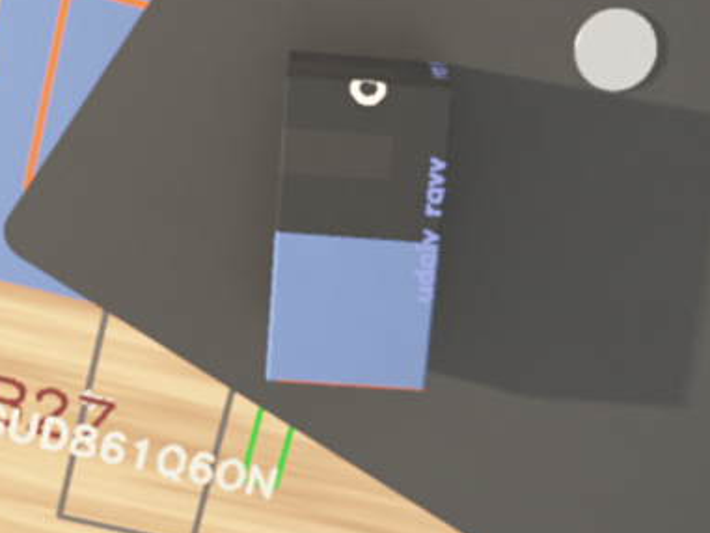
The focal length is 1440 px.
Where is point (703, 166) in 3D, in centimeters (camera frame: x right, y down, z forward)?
(10.8, -3.1, 44.3)

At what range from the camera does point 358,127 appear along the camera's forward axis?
395 mm

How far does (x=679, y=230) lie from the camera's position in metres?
0.449

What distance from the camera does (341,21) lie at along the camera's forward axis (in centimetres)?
42.8

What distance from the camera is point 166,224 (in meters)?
0.447

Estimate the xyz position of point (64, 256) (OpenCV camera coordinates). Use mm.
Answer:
(-90, -3, 449)

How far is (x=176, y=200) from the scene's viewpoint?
1.457 ft

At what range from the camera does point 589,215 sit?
0.447 m

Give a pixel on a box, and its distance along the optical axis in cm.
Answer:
[358, 218], 40.3 cm

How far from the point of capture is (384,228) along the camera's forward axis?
404 millimetres

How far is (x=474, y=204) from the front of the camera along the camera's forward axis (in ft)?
1.463

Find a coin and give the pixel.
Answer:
(615, 49)
